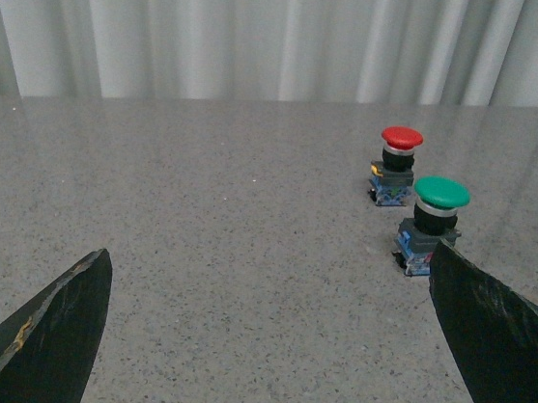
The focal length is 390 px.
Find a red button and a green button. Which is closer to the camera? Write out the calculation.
Red button: pixel (404, 138), depth ≈ 36.7 cm
Green button: pixel (439, 191), depth ≈ 28.4 cm
Depths: 28.4 < 36.7
Closer: green button
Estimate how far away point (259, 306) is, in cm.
28.1
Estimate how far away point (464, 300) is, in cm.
8.5
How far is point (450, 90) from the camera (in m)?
0.691
